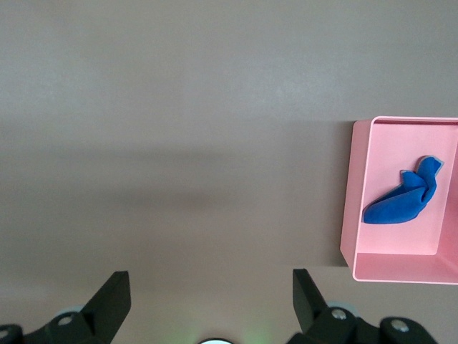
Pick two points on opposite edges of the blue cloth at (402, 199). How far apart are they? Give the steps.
Physical span: about 18.1 cm
Edges: (380, 223), (440, 160)
Apparent span = sqrt((440 - 380)^2 + (223 - 160)^2) = 87 px
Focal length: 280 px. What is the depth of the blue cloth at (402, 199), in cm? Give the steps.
Distance from the camera = focal length * physical span / apparent span = 280 * 18.1 / 87 = 58.3 cm
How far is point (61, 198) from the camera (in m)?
0.645
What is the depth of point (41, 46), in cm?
57.6
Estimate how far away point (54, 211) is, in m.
0.653
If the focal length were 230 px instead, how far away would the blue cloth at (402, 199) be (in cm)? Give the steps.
Distance from the camera = focal length * physical span / apparent span = 230 * 18.1 / 87 = 47.9 cm
